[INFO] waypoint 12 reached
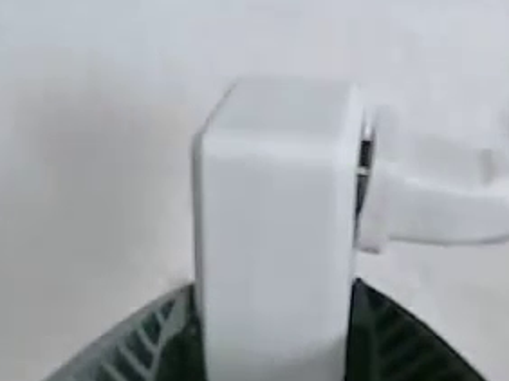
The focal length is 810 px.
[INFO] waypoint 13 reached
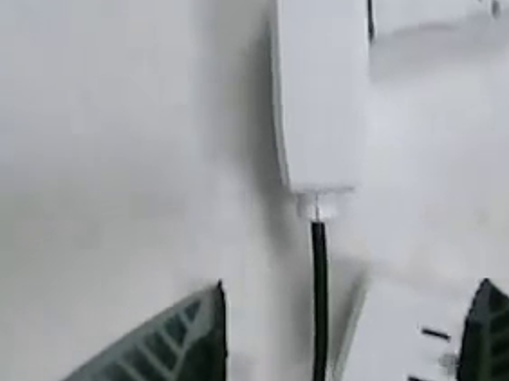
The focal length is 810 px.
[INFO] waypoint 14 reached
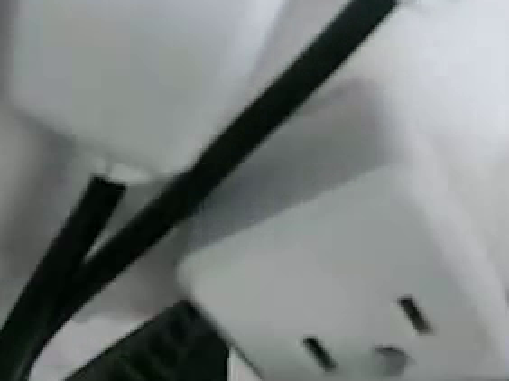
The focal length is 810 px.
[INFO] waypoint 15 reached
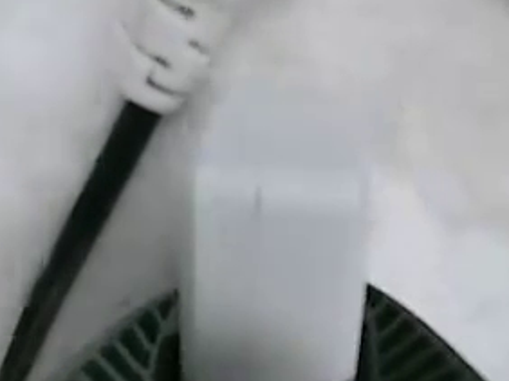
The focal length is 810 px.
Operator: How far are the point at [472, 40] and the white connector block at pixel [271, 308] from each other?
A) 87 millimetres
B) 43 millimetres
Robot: B
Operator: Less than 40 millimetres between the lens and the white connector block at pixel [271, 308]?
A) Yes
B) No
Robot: B
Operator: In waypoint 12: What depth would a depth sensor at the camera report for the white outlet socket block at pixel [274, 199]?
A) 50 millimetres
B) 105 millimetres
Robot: B
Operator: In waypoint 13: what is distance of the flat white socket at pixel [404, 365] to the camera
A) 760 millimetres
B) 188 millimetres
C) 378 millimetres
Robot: B
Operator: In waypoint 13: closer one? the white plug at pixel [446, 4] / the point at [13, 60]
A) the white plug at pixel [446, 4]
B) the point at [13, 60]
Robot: A
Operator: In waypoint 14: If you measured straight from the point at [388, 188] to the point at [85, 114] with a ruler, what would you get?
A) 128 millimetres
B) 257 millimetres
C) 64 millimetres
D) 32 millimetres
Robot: D
